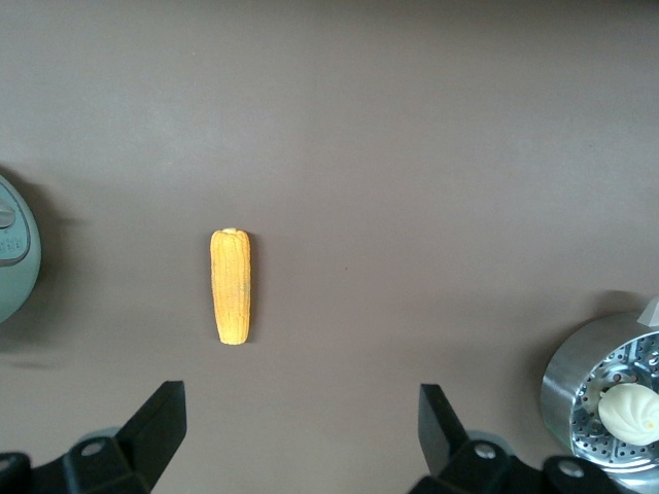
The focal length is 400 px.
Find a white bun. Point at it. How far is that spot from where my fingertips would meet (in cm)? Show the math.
Where the fingertips would meet: pixel (305, 393), depth: about 16.4 cm
White bun: pixel (631, 410), depth: about 51.0 cm
Forward = object depth - fingertip depth = 51.0 - 16.4 = 34.6 cm
Right of the fingertips: about 39.8 cm
Down from the fingertips: about 14.9 cm
Distance = sqrt(forward^2 + right^2 + down^2) = sqrt(34.6^2 + 39.8^2 + 14.9^2) = 54.8 cm
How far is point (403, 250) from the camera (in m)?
0.544
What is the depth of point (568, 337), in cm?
55.1
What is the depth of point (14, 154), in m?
0.546
